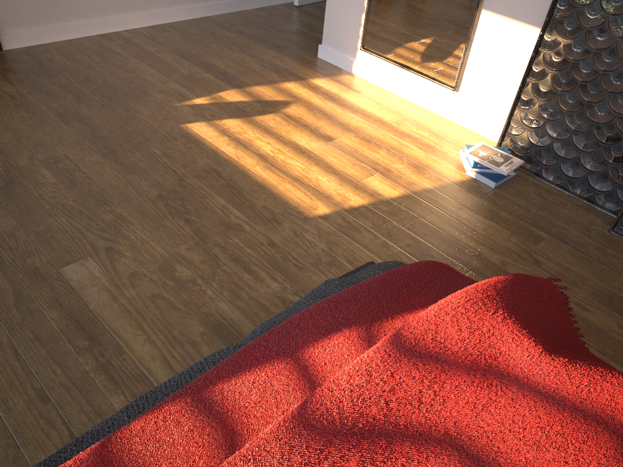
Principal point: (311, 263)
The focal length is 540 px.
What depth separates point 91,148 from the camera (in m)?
2.37

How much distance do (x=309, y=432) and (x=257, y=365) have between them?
9.8 inches

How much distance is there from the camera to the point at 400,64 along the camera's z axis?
3011 millimetres

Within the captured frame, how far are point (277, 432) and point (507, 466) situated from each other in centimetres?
33

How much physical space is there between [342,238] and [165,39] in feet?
7.17

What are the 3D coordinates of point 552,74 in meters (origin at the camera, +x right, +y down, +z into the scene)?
(1.04, -0.82, 2.33)

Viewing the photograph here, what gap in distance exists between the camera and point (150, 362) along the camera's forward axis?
5.02ft

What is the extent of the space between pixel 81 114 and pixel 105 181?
0.62 metres

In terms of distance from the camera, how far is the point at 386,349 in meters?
0.81

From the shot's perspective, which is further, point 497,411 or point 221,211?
point 221,211

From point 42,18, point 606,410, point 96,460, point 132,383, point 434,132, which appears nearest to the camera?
point 96,460

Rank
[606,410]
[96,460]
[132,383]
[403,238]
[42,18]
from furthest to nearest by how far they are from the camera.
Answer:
[42,18], [403,238], [132,383], [606,410], [96,460]

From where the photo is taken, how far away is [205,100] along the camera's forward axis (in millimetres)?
2833

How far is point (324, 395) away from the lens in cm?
73

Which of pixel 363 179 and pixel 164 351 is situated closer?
pixel 164 351

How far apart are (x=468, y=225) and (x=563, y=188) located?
62 centimetres

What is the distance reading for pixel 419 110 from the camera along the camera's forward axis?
2.99 m

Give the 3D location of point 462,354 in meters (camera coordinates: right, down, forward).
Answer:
(0.24, 0.14, 0.85)

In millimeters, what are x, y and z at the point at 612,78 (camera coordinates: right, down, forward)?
(1212, -746, 2171)

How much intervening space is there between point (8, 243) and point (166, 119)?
1059 mm

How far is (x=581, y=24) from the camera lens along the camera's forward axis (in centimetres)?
218

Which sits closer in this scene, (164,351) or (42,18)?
(164,351)

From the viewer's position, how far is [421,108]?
301 cm
